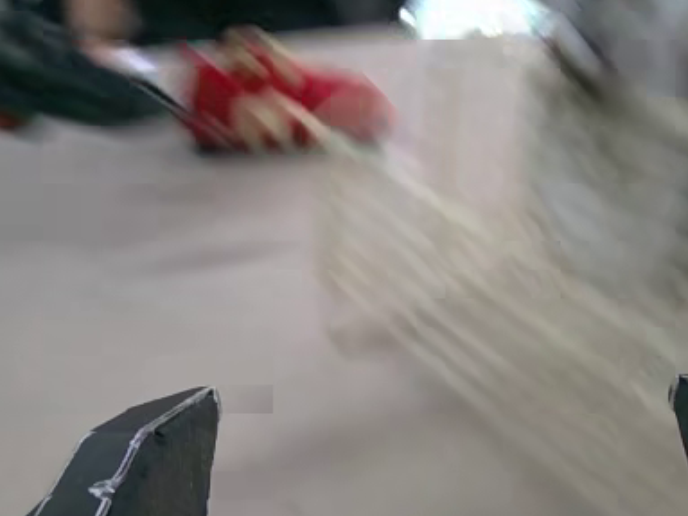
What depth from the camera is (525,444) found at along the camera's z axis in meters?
0.287

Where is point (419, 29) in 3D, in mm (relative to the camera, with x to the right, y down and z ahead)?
(92, -274, 877)

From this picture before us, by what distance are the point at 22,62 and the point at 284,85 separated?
0.621ft

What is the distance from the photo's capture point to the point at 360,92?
52.7cm

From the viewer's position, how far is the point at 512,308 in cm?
36.9

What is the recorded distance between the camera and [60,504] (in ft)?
0.218

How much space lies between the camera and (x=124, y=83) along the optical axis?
0.370 metres

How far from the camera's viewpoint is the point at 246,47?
1.672 feet

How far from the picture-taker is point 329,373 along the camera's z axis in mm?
324

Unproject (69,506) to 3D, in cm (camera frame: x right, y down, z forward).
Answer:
(-2.6, 2.4, 6.6)

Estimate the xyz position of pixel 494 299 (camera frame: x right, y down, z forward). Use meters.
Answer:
(0.081, 0.022, 0.375)

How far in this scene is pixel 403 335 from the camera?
348 millimetres

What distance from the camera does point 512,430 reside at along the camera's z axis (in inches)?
11.58
